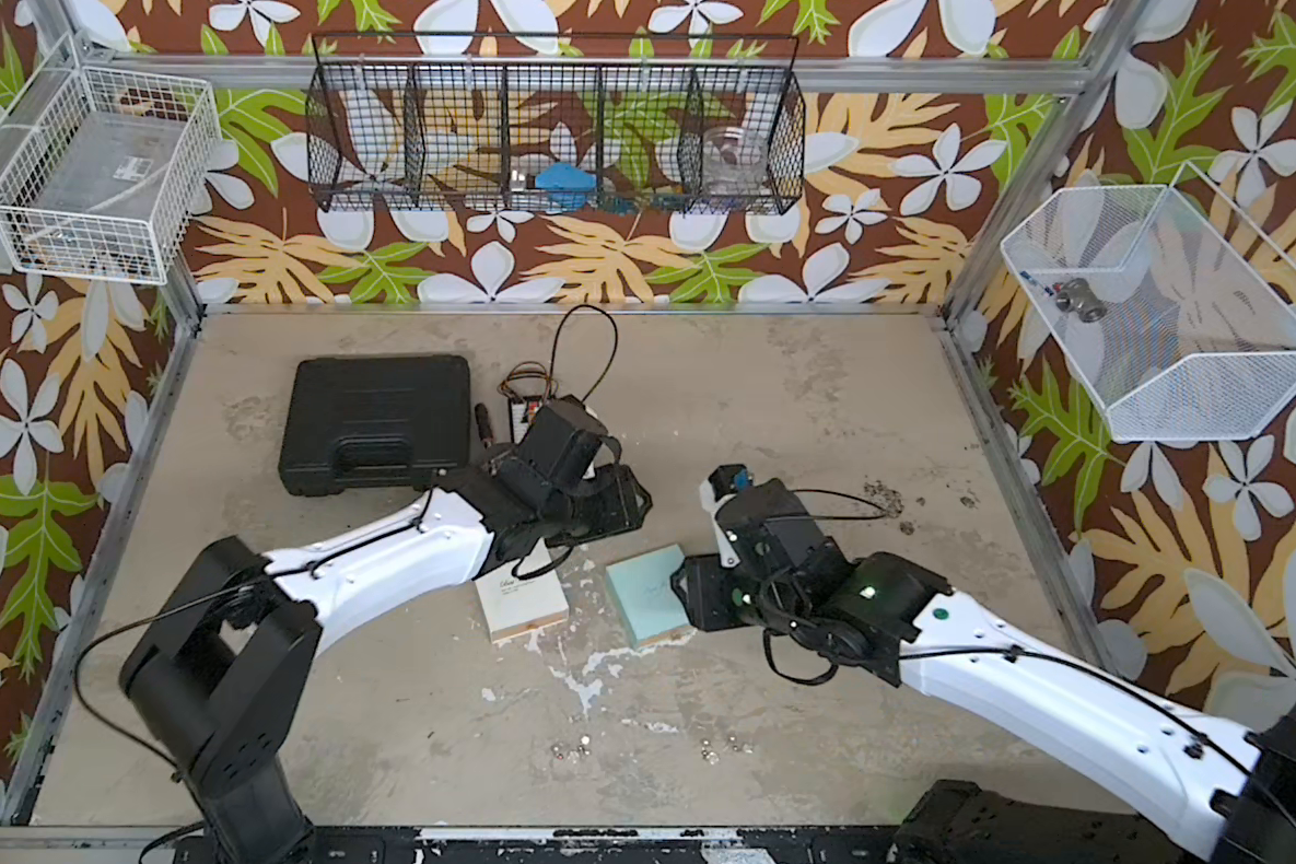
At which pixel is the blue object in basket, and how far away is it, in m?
(569, 185), 0.965 m
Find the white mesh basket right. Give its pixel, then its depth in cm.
(1180, 319), 83.3 cm
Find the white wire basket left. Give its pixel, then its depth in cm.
(94, 172), 86.1 cm
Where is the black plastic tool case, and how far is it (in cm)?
(353, 420), 103.5 cm
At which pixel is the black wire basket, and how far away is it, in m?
(431, 124), 1.007 m
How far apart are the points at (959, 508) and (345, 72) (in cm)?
92.7
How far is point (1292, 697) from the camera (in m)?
0.70
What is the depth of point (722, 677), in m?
0.88
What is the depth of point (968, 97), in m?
1.00
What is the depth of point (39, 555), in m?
0.90
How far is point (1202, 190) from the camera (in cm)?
80.0
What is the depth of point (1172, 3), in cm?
85.4
